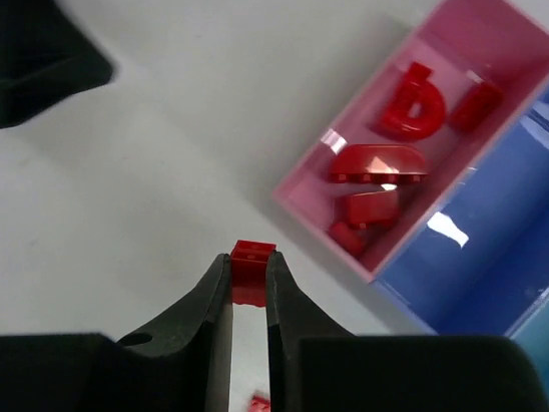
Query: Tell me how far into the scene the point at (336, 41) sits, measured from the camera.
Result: 295 millimeters
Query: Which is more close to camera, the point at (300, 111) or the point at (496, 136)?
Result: the point at (496, 136)
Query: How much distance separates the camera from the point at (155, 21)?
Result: 305 millimeters
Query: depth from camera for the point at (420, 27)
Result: 220 millimeters
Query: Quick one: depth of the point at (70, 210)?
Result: 307 millimeters
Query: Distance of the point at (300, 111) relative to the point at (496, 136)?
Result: 133 millimeters
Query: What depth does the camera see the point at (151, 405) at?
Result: 50 millimeters
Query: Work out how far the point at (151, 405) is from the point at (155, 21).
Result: 315 millimeters
